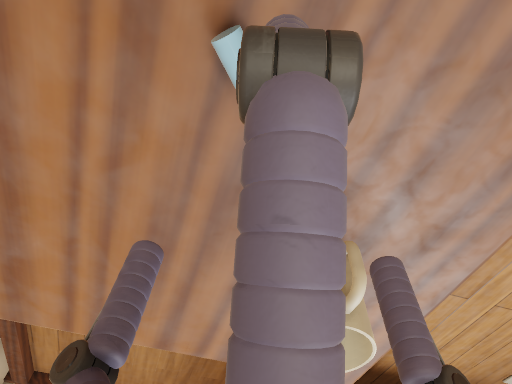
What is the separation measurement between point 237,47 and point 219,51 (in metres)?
0.012

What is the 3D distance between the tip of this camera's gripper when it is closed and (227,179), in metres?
0.186

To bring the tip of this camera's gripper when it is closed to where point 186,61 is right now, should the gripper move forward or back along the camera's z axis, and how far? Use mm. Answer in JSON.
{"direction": "forward", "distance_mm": 120}

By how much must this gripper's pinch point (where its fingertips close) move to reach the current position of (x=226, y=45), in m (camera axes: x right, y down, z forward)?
(-0.024, -0.098, 0.092)

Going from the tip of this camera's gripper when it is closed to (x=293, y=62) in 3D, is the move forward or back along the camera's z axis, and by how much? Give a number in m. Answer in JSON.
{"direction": "back", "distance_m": 0.087}

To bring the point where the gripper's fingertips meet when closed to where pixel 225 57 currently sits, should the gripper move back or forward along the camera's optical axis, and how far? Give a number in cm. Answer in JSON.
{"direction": "forward", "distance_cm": 9.7}

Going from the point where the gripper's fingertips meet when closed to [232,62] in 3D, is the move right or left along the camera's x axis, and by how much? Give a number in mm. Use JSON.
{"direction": "left", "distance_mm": 21}

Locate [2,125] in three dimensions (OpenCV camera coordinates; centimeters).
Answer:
(-21.0, -5.5, 28.9)

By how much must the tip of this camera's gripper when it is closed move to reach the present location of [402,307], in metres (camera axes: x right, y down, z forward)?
(0.046, 0.037, -0.007)

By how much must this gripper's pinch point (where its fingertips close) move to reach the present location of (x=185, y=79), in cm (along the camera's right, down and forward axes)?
(-5.8, -8.8, 12.8)

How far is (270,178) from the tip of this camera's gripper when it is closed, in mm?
91

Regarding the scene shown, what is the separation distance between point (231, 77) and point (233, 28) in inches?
1.20

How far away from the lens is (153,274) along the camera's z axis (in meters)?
0.136

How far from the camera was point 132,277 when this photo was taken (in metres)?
0.129

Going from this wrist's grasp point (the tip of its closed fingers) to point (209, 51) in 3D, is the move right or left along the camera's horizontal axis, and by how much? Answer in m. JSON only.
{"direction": "left", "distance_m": 0.038}

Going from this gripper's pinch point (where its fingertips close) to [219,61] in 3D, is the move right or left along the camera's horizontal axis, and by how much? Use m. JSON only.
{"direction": "left", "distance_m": 0.032}

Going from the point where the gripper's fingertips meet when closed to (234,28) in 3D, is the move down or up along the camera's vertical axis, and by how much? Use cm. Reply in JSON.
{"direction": "up", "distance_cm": 11.0}

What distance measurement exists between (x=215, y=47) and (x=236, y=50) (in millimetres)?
15

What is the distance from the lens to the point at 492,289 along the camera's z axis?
5.022 feet

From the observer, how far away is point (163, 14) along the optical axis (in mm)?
233
